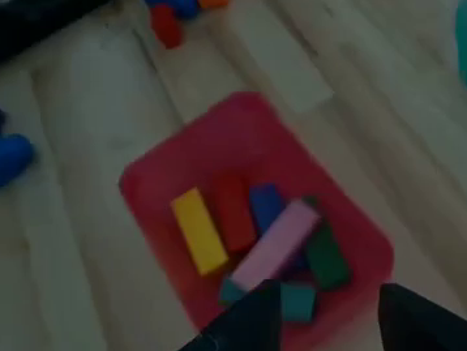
> How far are the gripper fingertips from the red plastic tub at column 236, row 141? Round it.
Looks like 26 cm.
> How far ahead along the tool axis is the red block at column 231, row 206 from the TCP? Round it.
23 cm along the approach axis.
> Left or right of the gripper: the red block at column 231, row 206?
The answer is left.
